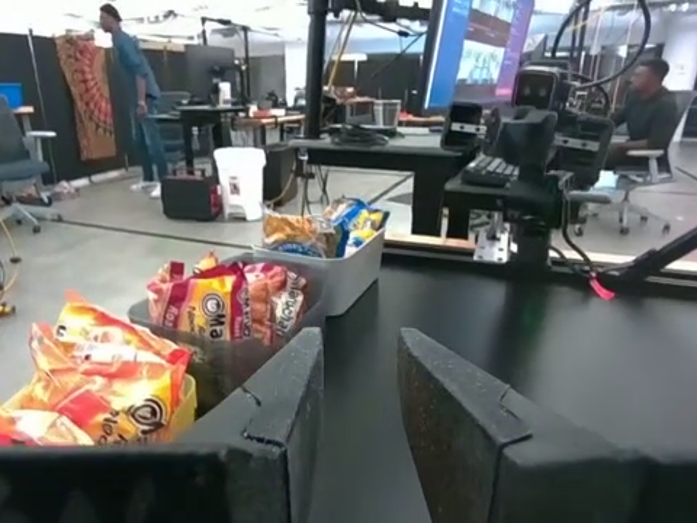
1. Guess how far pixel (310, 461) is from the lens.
8.3 centimeters
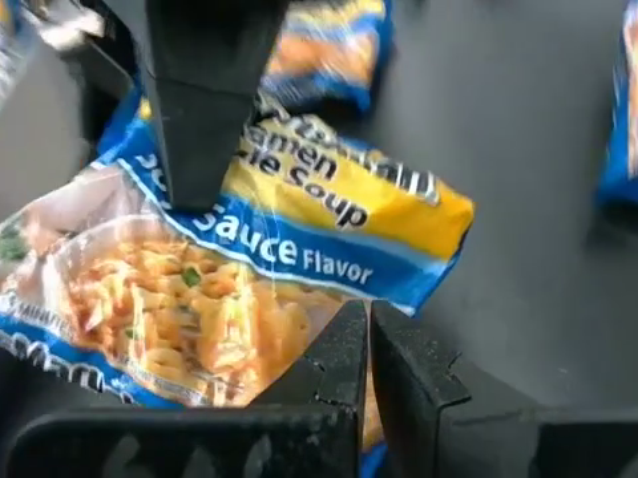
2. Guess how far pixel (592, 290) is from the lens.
18.1 centimeters
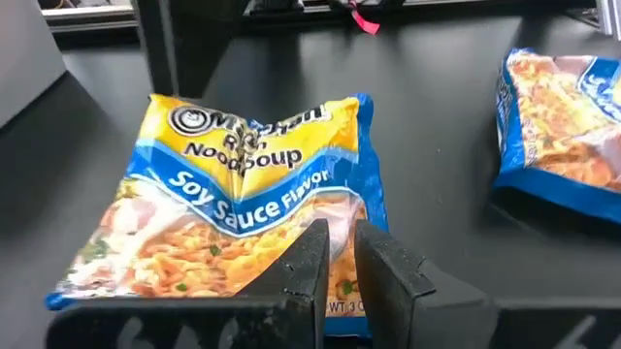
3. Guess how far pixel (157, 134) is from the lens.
14.4 centimeters
